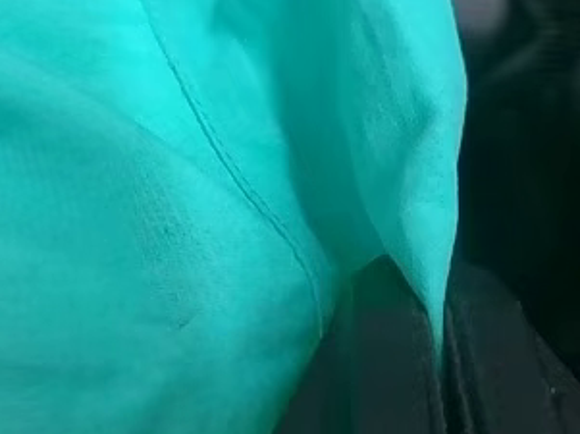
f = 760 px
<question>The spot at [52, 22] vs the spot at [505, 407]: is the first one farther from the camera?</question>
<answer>yes</answer>
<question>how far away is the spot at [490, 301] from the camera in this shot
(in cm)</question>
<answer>7.7 centimetres</answer>
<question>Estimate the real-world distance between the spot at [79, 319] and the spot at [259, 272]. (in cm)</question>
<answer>2.2 centimetres</answer>
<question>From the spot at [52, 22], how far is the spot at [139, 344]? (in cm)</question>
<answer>4.8 centimetres</answer>
